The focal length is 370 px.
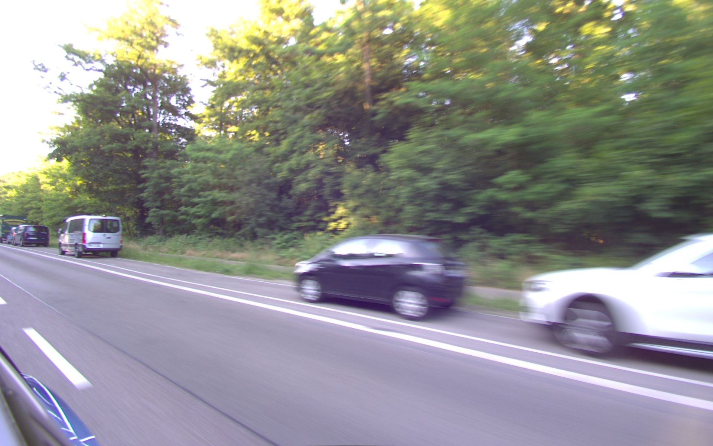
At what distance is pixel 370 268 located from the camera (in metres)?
6.96

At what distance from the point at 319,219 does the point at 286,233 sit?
83.1 inches

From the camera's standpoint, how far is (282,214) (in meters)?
19.8

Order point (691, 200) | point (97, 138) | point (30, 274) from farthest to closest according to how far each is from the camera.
point (97, 138) → point (30, 274) → point (691, 200)

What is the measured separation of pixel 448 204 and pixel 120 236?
18794mm

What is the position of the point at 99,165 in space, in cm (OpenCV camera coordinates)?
(-2002, -437, 2946)

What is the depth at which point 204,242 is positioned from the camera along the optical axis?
25.2 meters

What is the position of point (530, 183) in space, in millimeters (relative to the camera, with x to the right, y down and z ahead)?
(5532, -1161, 11431)

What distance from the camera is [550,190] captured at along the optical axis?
11.1 metres

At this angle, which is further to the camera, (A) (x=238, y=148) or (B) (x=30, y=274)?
(A) (x=238, y=148)

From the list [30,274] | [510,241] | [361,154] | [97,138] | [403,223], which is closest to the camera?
[510,241]

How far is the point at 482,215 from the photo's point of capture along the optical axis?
47.0ft

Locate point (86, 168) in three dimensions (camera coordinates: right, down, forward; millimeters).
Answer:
(-20939, -4099, 29318)

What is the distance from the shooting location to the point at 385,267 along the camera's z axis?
22.1ft

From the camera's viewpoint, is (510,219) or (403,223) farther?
(403,223)

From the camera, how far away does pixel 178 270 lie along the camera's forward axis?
15721 mm

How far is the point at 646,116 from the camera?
33.1ft

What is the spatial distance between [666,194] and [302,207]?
15.2 metres

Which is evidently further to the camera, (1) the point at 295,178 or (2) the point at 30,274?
(1) the point at 295,178

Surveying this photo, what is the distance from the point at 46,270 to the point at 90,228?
632 cm

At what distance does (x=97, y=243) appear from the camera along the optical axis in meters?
20.5

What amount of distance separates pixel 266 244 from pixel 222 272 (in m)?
6.09

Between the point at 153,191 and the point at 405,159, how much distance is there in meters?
23.1
